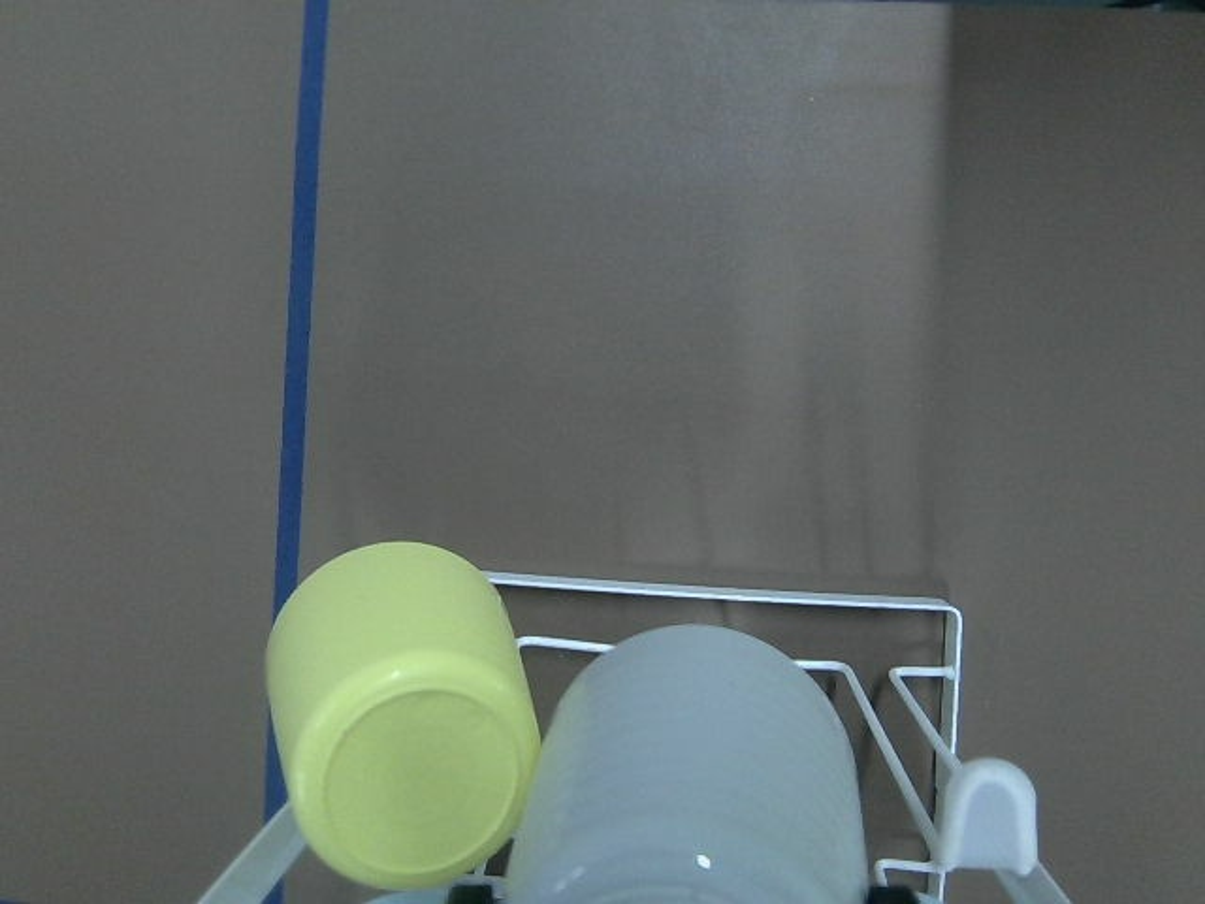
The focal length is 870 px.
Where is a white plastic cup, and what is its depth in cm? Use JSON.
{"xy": [697, 780], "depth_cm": 15.3}
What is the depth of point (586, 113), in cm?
34.9
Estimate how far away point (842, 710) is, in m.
0.352
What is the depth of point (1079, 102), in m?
0.335
